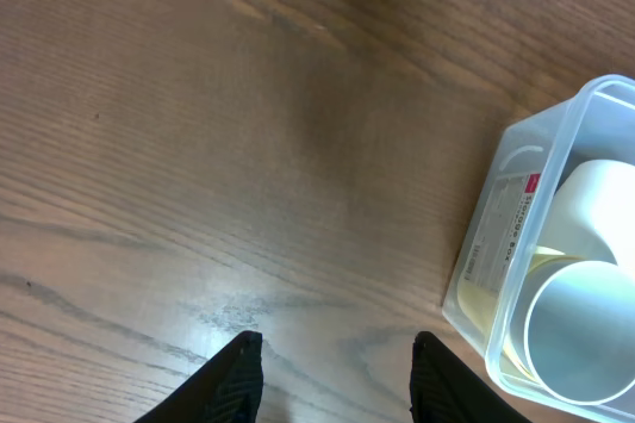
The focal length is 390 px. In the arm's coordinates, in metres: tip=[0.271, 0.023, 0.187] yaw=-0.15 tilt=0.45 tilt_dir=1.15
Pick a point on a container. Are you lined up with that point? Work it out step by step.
Container: pixel (628, 124)
Spot straight below the gripper: (294, 254)
Gap right in the image ≈ 0.200 m
Gap up in the image ≈ 0.090 m
Image right, in the arm's axes = (cos(yaw), sin(yaw)) = (cos(-0.15), sin(-0.15)) = (0.989, -0.149)
Image up, in the arm's axes = (-sin(yaw), cos(yaw)) = (0.149, 0.989)
Move = gap right × image right + gap up × image up = 0.200 × (0.989, -0.149) + 0.090 × (0.149, 0.989) = (0.211, 0.059) m
Target = tip + move = (0.271, 0.023) + (0.211, 0.059) = (0.482, 0.082) m
Length of the move = √(0.211² + 0.059²) = 0.219 m
Lined up (within 0.02 m)? 0.219 ≥ 0.02, so no
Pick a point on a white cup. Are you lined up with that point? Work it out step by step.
White cup: pixel (583, 323)
Spot straight below the gripper: (294, 254)
Gap right in the image ≈ 0.161 m
Gap up in the image ≈ -0.027 m
Image right, in the arm's axes = (cos(yaw), sin(yaw)) = (cos(-0.15), sin(-0.15)) = (0.989, -0.149)
Image up, in the arm's axes = (-sin(yaw), cos(yaw)) = (0.149, 0.989)
Move = gap right × image right + gap up × image up = 0.161 × (0.989, -0.149) + (-0.027) × (0.149, 0.989) = (0.155, -0.051) m
Target = tip + move = (0.271, 0.023) + (0.155, -0.051) = (0.426, -0.028) m
Length of the move = √(0.155² + (-0.051)²) = 0.163 m
Lined up (within 0.02 m)? 0.163 ≥ 0.02, so no
